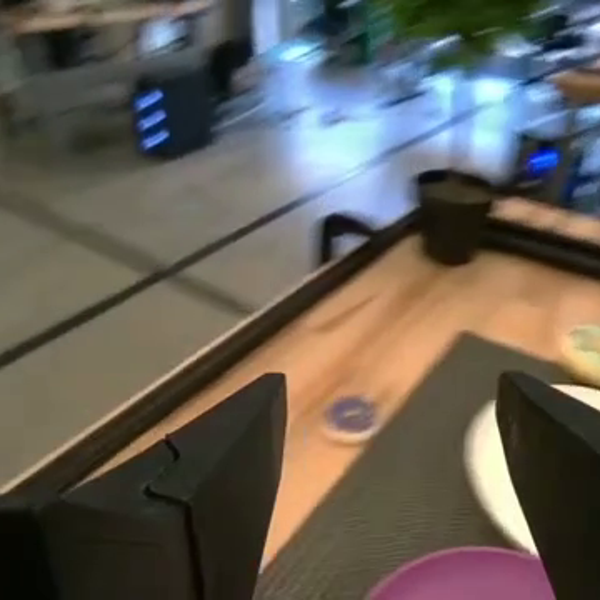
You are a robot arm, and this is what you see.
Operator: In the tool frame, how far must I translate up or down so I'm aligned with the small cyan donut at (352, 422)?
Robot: Down 20.3 centimetres
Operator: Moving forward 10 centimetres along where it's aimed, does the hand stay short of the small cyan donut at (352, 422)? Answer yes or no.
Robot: Yes
